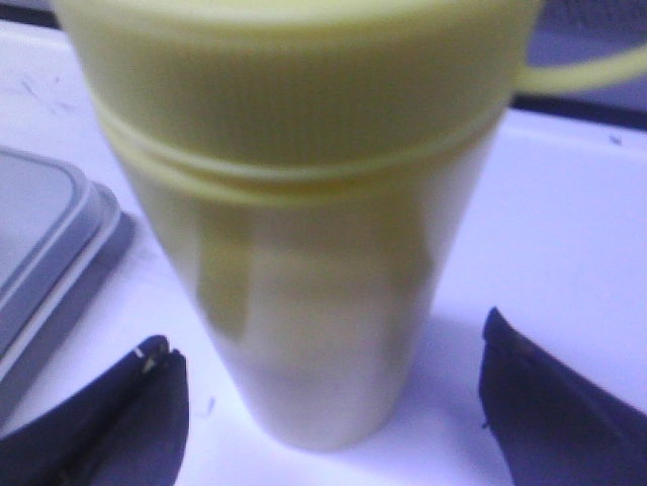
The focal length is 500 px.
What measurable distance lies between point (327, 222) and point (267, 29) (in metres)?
0.031

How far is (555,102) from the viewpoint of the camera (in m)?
0.293

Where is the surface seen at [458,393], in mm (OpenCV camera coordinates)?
(53, 63, 194)

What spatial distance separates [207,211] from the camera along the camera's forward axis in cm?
8.4

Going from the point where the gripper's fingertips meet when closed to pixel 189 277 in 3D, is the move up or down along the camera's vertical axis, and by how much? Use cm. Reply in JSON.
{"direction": "up", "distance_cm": 2.2}

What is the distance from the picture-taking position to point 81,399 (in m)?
0.085

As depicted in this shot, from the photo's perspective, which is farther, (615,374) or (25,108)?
(25,108)

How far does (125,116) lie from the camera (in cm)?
8.2

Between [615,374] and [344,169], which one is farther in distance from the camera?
[615,374]

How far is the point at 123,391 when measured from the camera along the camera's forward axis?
0.087 m

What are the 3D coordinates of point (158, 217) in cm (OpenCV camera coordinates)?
(-3.2, -0.3, 9.7)

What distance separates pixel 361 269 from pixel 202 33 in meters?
0.050

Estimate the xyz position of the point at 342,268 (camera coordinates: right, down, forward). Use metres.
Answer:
(0.004, 0.007, 0.093)

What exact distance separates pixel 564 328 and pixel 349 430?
0.343 feet

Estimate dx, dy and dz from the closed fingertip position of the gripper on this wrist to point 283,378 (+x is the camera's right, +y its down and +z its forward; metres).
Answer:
(-0.013, 0.007, 0.014)

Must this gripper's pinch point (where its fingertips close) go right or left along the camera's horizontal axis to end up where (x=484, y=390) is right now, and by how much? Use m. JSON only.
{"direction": "right", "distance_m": 0.034}

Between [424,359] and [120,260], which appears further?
[120,260]

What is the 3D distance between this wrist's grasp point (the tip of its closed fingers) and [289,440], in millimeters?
77

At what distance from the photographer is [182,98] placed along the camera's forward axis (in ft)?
0.234

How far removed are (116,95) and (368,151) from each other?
41mm

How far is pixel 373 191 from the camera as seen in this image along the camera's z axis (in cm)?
8.2

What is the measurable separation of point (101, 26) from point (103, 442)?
0.063 meters

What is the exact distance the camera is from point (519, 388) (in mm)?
95

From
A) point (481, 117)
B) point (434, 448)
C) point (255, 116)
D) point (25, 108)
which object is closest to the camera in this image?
point (255, 116)

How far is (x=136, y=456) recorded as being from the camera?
0.091m

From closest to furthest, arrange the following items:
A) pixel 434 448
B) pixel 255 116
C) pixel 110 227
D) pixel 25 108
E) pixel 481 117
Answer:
pixel 255 116
pixel 481 117
pixel 434 448
pixel 110 227
pixel 25 108

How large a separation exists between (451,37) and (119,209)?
0.215 metres
